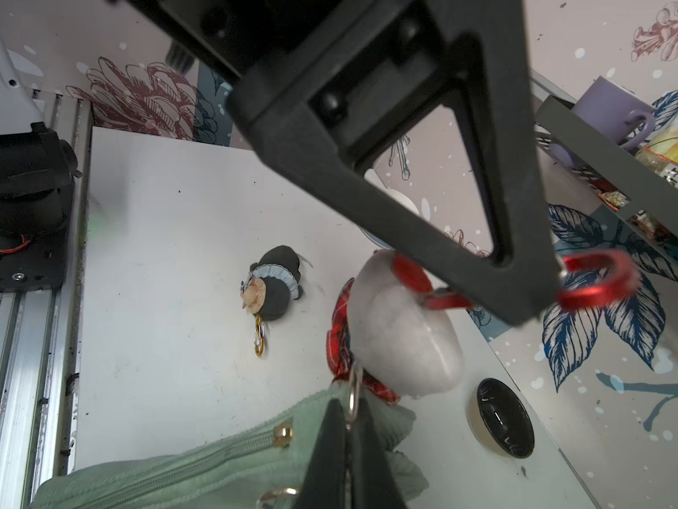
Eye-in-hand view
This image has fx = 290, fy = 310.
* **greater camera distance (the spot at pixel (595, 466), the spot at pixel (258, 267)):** the spot at pixel (595, 466)
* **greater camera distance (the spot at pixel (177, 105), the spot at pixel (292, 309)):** the spot at pixel (177, 105)
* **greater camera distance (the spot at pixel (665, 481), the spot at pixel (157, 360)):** the spot at pixel (665, 481)
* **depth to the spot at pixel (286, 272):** 447 mm
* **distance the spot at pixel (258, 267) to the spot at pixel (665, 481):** 766 mm
